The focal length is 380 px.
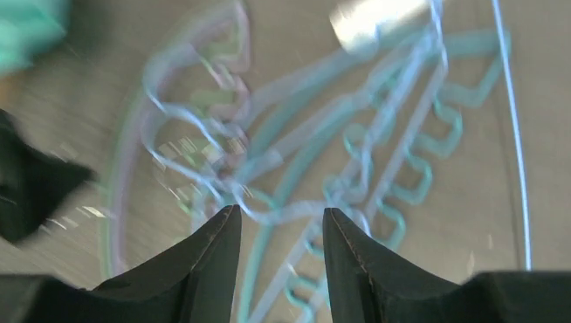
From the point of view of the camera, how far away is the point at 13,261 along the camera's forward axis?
0.429m

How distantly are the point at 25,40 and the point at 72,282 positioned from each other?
0.820 ft

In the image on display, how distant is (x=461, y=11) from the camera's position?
33.2cm

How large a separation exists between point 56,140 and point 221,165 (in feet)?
0.692

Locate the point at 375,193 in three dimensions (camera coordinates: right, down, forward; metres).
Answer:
(0.080, 0.028, 0.334)

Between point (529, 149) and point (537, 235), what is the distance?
0.069 metres

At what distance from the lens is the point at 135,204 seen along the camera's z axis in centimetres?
39.6

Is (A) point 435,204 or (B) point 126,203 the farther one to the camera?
(B) point 126,203

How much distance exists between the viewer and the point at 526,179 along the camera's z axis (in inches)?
12.00

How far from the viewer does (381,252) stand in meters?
0.096

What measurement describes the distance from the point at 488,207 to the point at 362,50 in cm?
17.5

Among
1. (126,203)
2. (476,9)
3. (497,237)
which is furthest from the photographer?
(126,203)

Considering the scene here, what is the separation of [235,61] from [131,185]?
0.170m

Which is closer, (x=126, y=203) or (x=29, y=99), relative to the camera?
(x=126, y=203)

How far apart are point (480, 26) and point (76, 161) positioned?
1.414ft

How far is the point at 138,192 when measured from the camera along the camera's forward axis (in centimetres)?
39.8

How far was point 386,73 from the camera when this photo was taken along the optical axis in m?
0.342

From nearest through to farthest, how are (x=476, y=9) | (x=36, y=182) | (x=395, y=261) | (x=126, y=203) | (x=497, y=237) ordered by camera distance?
1. (x=395, y=261)
2. (x=36, y=182)
3. (x=497, y=237)
4. (x=476, y=9)
5. (x=126, y=203)

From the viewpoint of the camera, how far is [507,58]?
31.8cm

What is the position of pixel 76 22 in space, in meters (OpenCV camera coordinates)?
(-0.246, -0.164, 0.446)

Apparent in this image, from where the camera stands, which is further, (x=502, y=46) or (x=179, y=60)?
(x=179, y=60)

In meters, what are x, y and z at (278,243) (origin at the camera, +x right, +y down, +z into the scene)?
(-0.006, 0.077, 0.352)

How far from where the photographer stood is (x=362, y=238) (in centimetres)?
10.5
